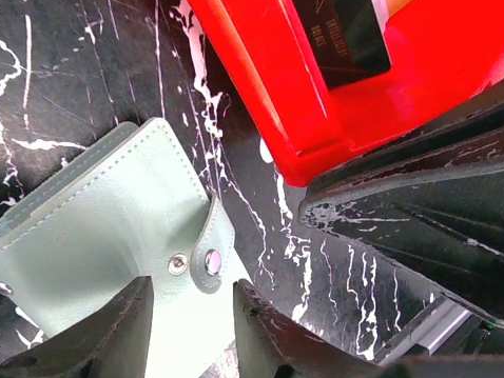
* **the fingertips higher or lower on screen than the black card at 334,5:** lower
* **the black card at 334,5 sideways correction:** right 5 centimetres
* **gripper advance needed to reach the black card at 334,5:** 8 centimetres
